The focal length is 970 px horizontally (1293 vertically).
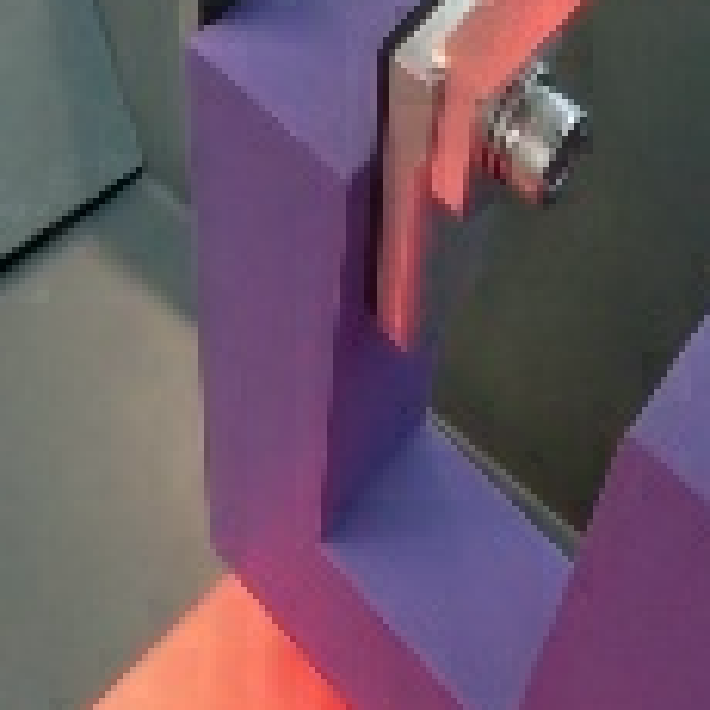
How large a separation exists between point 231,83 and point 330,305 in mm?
27

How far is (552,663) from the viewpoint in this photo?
0.460ft

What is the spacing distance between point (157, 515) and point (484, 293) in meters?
0.129

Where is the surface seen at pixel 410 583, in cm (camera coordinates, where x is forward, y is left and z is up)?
(17.6, -1.0, -3.1)

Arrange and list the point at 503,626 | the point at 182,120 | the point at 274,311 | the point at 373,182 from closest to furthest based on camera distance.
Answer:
the point at 373,182 → the point at 274,311 → the point at 503,626 → the point at 182,120

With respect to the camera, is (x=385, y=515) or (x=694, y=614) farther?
(x=385, y=515)

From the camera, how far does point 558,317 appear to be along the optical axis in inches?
12.54

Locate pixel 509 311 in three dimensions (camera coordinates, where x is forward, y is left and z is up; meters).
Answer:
(0.332, -0.052, 0.011)

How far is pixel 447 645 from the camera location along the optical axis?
17.1 cm

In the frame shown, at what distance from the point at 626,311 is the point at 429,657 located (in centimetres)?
15.7

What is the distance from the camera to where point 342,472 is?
0.559 feet

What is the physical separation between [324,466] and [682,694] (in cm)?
6.4

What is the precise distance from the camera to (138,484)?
349mm

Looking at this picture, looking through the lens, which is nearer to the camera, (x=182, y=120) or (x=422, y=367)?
(x=422, y=367)

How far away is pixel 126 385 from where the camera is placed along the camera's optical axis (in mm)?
380

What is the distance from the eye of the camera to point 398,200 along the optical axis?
0.128m

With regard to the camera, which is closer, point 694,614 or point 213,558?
point 694,614

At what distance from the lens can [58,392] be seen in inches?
14.95

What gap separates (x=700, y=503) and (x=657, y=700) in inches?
1.18

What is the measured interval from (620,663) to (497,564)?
0.162 ft

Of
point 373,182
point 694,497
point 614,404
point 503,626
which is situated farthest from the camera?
point 614,404

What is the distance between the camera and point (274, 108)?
0.131 meters

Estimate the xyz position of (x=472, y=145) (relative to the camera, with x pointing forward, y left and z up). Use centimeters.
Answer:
(11.5, -1.4, 1.8)
